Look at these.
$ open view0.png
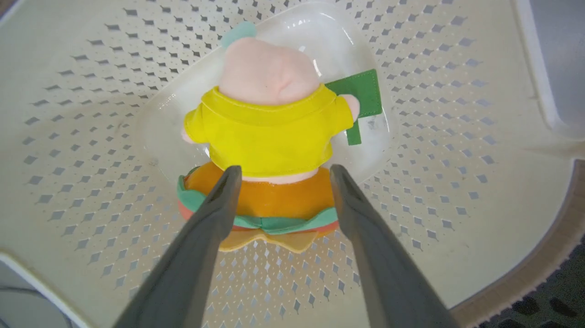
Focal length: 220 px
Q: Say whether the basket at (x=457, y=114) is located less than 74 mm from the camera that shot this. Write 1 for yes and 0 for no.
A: 0
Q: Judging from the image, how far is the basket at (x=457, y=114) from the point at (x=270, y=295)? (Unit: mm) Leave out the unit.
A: 202
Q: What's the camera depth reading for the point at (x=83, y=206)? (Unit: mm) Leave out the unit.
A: 162
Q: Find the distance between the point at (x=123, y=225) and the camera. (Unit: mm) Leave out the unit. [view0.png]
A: 185
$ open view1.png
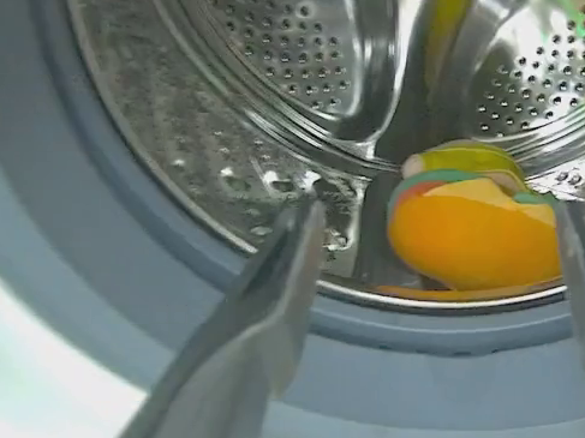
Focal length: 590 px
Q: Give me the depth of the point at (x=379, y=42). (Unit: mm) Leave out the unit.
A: 533
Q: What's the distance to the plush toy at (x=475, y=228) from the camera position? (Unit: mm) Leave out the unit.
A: 407
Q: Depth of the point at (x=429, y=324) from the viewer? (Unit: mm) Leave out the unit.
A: 314
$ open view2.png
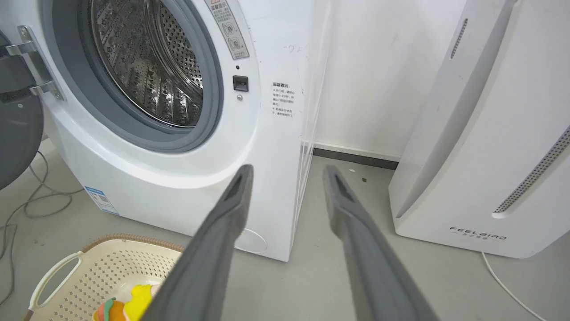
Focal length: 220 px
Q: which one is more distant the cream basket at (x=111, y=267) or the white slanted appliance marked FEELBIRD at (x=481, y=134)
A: cream basket
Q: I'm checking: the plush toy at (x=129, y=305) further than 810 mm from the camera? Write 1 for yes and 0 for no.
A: 0
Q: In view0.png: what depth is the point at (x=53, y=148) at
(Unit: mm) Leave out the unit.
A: 147
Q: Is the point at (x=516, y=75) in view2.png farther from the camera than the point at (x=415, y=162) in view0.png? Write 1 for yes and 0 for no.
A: 1
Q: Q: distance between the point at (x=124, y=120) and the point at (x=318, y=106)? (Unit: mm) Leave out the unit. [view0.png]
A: 180
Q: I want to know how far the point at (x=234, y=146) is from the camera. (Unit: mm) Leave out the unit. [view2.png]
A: 400
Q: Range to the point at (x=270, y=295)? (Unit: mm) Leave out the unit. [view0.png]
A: 187
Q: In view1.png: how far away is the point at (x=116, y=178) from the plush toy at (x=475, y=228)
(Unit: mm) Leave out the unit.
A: 238
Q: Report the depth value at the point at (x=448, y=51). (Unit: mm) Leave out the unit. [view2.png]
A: 495
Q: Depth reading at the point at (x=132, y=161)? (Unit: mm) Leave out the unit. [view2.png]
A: 504
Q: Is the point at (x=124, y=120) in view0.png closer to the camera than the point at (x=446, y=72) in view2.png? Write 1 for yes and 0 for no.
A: 1
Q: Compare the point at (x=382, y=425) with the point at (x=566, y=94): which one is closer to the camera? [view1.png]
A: point at (x=382, y=425)
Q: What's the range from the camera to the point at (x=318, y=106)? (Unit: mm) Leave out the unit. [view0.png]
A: 158
